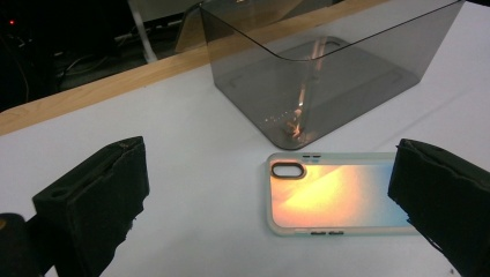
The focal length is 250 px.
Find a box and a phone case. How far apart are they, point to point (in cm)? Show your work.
Box: pixel (316, 59), depth ≈ 17.6 cm
Phone case: pixel (328, 199), depth ≈ 20.8 cm
Gap in the image plane ≈ 10.8 cm
Depth gap = 20.8 - 17.6 = 3.2 cm
Straight-line distance = sqrt(gap in the image plane^2 + depth gap^2) = sqrt(10.8^2 + 3.2^2) = 11.3 cm
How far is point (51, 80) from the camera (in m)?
1.409
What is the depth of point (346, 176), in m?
0.223
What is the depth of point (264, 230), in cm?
19.3
